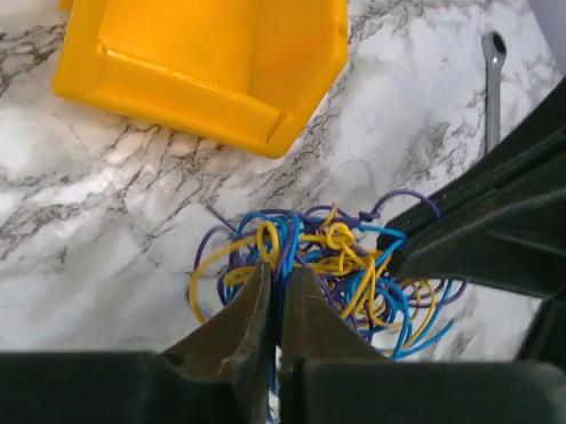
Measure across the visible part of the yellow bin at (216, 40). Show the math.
Actual span ≈ 12.5 cm
Edges: (63, 49), (345, 49)
Apparent span = 345 − 63 = 282 px
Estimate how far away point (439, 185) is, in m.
0.39
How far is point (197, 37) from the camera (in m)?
0.26
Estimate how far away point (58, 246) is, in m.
0.20
